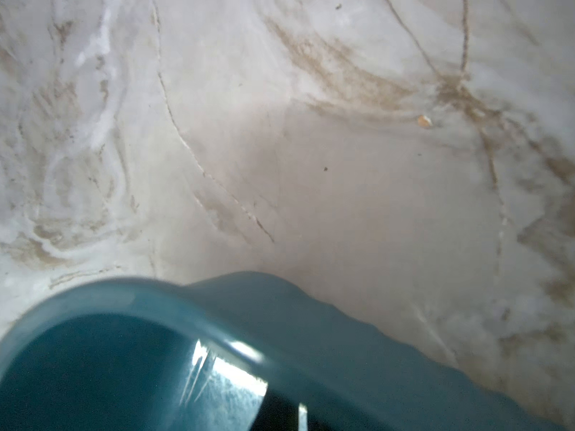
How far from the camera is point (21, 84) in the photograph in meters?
0.158

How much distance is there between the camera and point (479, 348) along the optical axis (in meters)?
0.085

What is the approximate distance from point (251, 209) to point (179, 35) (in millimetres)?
90

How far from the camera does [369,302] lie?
9.6 centimetres

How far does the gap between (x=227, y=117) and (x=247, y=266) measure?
66 millimetres

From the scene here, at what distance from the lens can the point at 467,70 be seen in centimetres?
8.6

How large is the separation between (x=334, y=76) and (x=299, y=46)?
2.1 centimetres

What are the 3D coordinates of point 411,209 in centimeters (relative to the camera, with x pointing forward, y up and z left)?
(9.2, 0.2, -4.9)

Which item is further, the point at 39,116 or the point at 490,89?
the point at 39,116

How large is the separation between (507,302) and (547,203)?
35 millimetres

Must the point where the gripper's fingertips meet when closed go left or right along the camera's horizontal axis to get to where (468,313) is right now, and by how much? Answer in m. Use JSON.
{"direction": "right", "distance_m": 0.060}

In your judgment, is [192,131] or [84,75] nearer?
[192,131]

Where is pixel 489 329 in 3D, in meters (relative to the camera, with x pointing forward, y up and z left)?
(0.084, -0.039, -0.074)

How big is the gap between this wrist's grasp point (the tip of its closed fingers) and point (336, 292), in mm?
24

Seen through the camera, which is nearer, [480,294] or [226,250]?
[480,294]

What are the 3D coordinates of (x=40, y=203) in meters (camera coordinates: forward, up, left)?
(0.154, 0.006, 0.146)

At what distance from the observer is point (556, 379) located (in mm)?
78

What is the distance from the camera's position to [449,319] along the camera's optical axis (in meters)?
0.088

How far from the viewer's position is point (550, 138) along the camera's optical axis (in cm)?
7.8

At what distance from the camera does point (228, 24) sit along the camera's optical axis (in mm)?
116

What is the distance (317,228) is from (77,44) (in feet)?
0.549

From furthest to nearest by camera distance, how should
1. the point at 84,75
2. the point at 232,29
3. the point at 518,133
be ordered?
the point at 84,75 > the point at 232,29 > the point at 518,133

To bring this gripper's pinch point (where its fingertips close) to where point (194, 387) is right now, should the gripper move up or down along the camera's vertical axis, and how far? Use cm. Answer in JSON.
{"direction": "down", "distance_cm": 2.3}

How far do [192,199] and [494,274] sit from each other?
0.131 meters

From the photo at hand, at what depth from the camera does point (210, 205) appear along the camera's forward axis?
0.390 ft

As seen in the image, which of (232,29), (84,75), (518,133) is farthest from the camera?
(84,75)

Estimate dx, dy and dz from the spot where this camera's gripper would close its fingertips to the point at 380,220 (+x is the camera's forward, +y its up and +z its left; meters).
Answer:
(0.000, 0.048, -0.031)
